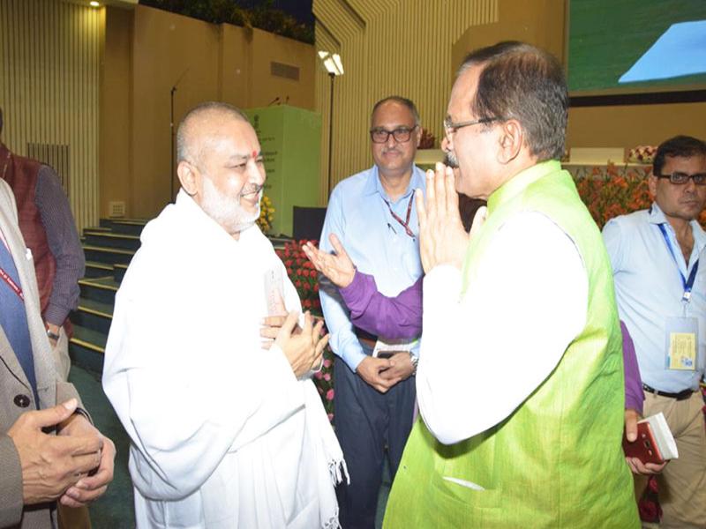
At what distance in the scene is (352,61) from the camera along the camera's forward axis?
1148cm

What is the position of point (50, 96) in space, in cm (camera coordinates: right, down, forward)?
(-541, -301, 1006)

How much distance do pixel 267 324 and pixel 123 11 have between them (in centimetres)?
1122

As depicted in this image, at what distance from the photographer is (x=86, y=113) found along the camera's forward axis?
10.6m

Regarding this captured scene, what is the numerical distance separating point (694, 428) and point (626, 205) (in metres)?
1.52

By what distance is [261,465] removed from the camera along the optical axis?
1485 mm

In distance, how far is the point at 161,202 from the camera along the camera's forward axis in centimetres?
1173

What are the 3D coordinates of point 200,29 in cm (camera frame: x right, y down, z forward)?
(-320, -495, 1184)

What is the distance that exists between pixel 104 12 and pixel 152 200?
11.7 ft

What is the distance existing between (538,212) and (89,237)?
9772mm

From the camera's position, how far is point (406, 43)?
10867mm

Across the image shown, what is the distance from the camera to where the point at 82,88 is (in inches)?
413

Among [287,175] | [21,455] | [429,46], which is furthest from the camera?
[429,46]

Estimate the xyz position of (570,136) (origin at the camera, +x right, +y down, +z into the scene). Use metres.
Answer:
(3.62, -2.14, 9.36)

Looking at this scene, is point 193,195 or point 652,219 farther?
point 652,219

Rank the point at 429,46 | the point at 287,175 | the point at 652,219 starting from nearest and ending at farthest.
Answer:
the point at 652,219
the point at 287,175
the point at 429,46

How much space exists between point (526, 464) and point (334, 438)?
803 mm

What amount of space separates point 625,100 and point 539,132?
9194 mm

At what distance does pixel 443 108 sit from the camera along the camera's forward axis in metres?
10.2

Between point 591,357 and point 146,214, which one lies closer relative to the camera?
point 591,357

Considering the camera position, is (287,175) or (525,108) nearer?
(525,108)

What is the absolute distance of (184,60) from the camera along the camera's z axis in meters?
11.7

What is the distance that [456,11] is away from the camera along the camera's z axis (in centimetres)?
1022
